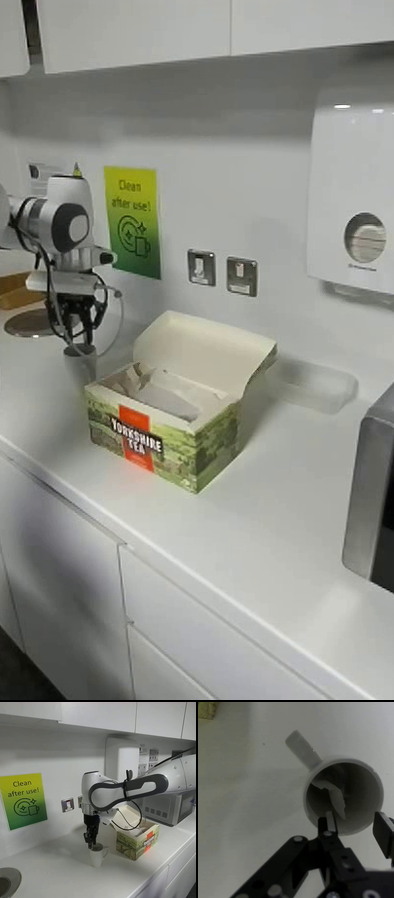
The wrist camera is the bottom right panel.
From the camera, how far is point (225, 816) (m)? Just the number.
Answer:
0.298
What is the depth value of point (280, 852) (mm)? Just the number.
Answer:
110
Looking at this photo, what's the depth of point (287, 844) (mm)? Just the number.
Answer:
117
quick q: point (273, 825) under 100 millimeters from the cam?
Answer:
No
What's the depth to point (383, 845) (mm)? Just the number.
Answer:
146
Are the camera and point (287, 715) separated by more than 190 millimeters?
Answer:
Yes
